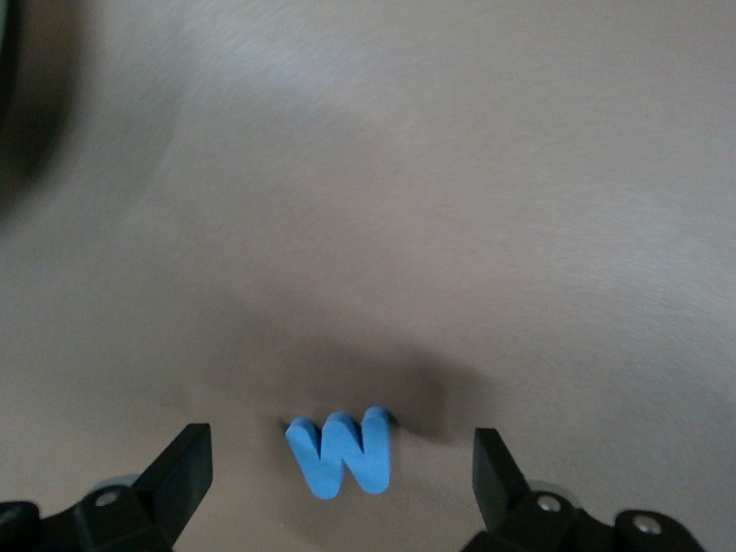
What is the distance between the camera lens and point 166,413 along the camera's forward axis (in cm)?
17.9

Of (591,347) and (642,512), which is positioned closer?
(642,512)

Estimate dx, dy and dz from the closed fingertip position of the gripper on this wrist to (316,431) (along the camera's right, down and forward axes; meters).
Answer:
(-0.011, -0.004, 0.007)

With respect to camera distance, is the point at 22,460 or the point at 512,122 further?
the point at 22,460

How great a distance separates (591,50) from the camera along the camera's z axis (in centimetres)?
13.8

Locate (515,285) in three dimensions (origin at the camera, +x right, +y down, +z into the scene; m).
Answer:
(0.050, 0.002, 0.154)

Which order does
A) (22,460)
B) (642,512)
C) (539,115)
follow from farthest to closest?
1. (22,460)
2. (539,115)
3. (642,512)

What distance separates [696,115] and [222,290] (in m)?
0.17

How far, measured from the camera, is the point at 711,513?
159mm

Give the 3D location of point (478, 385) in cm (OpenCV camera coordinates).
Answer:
(3.9, 3.8, 16.1)

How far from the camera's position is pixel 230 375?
0.565 ft

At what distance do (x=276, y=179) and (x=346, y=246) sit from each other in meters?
0.03

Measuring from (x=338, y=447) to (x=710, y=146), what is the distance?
0.525ft

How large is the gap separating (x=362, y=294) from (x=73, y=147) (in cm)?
12.0

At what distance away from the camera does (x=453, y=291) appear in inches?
6.16

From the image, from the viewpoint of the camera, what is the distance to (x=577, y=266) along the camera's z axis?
0.492 ft

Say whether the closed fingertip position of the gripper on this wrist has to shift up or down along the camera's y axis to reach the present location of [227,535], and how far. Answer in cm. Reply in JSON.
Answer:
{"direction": "down", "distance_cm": 4.5}

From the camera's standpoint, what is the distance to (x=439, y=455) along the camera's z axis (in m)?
0.17

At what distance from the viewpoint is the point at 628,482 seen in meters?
0.16

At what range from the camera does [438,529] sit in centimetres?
17.3

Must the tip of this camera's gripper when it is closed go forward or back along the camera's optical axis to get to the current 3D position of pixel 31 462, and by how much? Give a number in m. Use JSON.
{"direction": "forward", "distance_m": 0.027}

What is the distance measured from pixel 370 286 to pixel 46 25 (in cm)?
14.6

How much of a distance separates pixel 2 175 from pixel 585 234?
214mm

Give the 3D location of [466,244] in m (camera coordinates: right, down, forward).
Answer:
(0.033, -0.013, 0.153)

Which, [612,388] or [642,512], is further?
[612,388]

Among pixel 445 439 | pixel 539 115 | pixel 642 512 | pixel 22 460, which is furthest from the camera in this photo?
pixel 22 460

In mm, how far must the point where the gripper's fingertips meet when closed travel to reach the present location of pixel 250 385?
43
